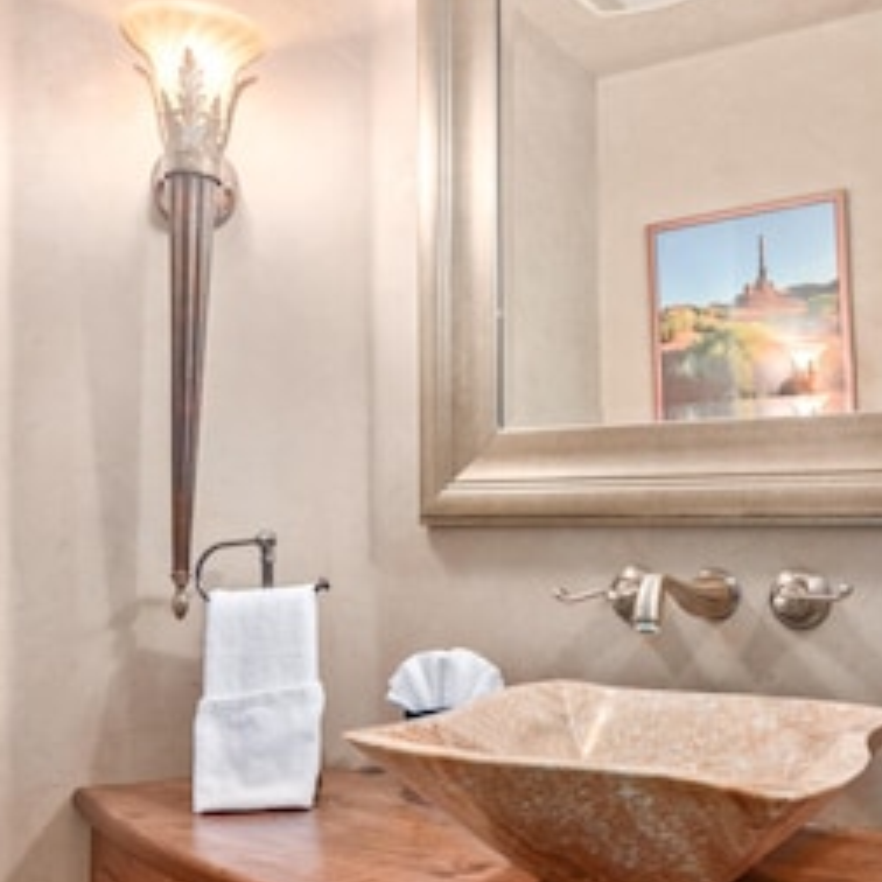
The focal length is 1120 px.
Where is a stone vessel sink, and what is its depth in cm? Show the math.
Location: (635, 782)
Opposite edges: (348, 740), (866, 768)
Span in the image = sqrt((866 - 348)^2 + (768 - 740)^2) = 519 px
True span ≈ 39.3 cm
Distance from the camera = focal length * true span / span in the image = 1120 * 39.3 / 519 = 84.8 cm
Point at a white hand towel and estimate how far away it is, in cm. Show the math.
Location: (257, 701)
Opposite edges: (250, 810), (267, 589)
Span in the image = sqrt((267 - 250)^2 + (810 - 589)^2) = 222 px
True span ≈ 23.7 cm
Distance from the camera = focal length * true span / span in the image = 1120 * 23.7 / 222 = 119.6 cm
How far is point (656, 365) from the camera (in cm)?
121.6
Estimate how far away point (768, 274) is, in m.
1.16
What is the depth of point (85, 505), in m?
1.28
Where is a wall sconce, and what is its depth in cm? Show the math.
Location: (194, 201)
Opposite edges: (180, 614), (194, 5)
Span in the image = sqrt((194 - 180)^2 + (614 - 5)^2) = 609 px
True span ≈ 68.4 cm
Distance from the camera = focal length * true span / span in the image = 1120 * 68.4 / 609 = 125.8 cm
